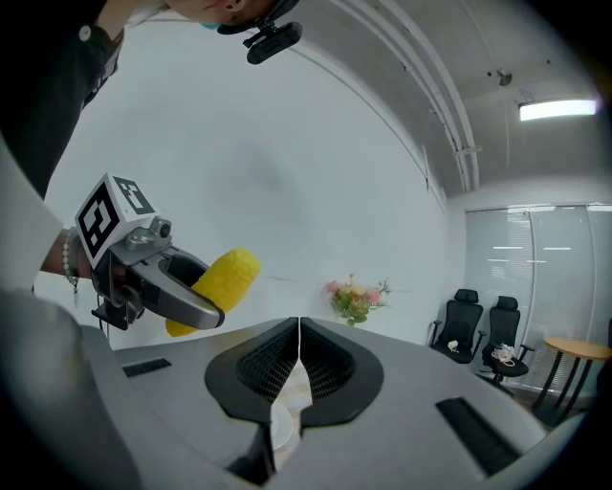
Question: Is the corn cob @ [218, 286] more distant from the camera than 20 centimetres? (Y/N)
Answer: N.

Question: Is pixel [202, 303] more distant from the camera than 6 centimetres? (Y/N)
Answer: Y.

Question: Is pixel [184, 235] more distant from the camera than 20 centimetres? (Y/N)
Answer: Y.

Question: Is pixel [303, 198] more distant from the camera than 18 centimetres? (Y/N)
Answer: Y.

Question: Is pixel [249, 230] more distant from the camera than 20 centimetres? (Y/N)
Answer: Y.

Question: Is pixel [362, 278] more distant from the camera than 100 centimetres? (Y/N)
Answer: N.

